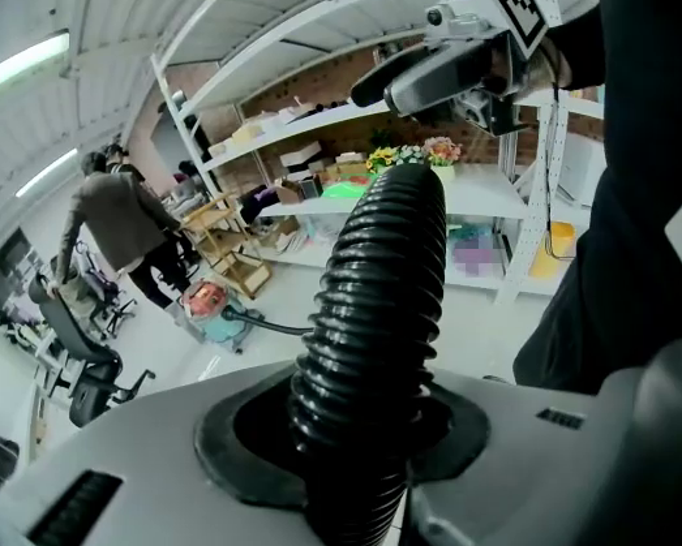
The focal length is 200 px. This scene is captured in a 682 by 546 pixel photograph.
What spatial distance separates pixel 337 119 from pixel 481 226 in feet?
3.71

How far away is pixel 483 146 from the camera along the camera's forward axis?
965mm

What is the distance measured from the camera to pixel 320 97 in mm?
1137

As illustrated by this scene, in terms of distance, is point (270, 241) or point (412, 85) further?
point (270, 241)

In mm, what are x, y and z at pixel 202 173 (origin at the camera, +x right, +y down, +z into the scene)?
(-1077, -761, 1250)

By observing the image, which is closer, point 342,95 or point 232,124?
point 342,95

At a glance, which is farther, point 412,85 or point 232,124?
point 232,124

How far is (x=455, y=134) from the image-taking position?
99.5cm

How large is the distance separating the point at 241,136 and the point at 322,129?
64.4cm

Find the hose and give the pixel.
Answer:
(372,296)

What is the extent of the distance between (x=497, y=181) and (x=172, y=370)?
2.48m

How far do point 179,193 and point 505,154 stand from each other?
368.6cm

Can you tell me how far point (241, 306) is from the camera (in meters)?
1.29

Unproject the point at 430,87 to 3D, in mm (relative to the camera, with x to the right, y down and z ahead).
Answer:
(63, -129, 99)

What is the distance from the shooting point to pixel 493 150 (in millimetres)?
949

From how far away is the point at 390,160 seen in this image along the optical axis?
3.135 feet

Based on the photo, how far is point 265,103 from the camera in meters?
1.29

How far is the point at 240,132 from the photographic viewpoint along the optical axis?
950 millimetres
